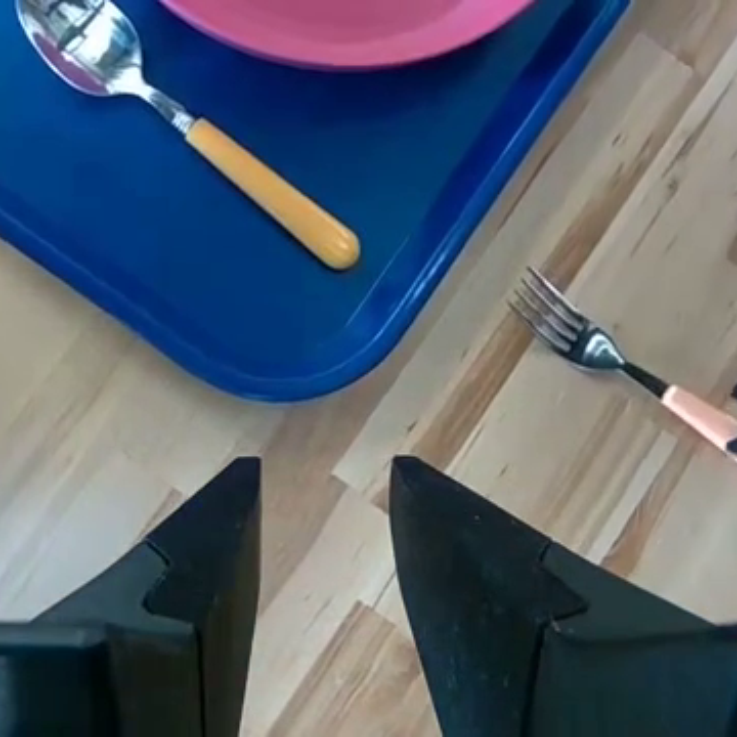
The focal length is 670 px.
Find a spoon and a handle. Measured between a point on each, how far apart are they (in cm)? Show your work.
Spoon: pixel (84, 37), depth ≈ 29.9 cm
Handle: pixel (330, 238), depth ≈ 31.0 cm
Gap in the image plane ≈ 14.3 cm
Depth gap = 31.0 - 29.9 = 1.1 cm
Straight-line distance = √(gap in the image plane² + depth gap²) = √(14.3² + 1.1²) = 14.3 cm
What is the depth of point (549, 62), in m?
0.326
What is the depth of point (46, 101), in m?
0.313
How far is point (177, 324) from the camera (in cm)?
30.6
